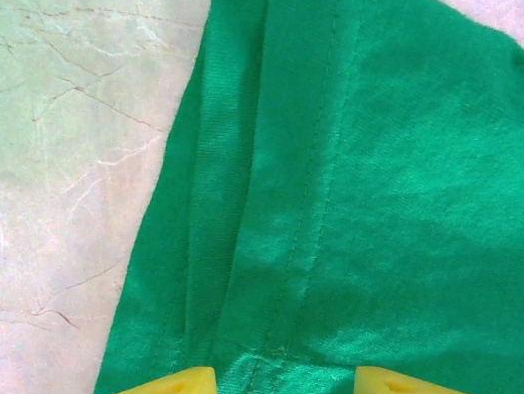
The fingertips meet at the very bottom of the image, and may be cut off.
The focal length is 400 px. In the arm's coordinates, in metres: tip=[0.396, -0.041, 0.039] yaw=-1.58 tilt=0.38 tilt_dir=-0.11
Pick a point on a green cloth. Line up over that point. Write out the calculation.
Green cloth: at (382, 191)
Going straight down, the gripper lands at: (283, 372)
Gap right in the image ~ 0.026 m
Gap up in the image ~ 0.046 m
Image right, in the arm's axes = (cos(yaw), sin(yaw)) = (cos(-1.58), sin(-1.58)) = (-0.009, -1.000)
Image up, in the arm's axes = (-sin(yaw), cos(yaw)) = (1.000, -0.009)
Move = gap right * image right + gap up * image up = 0.026 * (-0.009, -1.000) + 0.046 * (1.000, -0.009) = (0.046, -0.026) m
New position = tip + move = (0.396, -0.041) + (0.046, -0.026) = (0.442, -0.067) m
Distance to move = sqrt(0.046**2 + (-0.026)**2) = 0.053 m
Lined up before moving (within 0.02 m)? 0.053 >= 0.02, so no
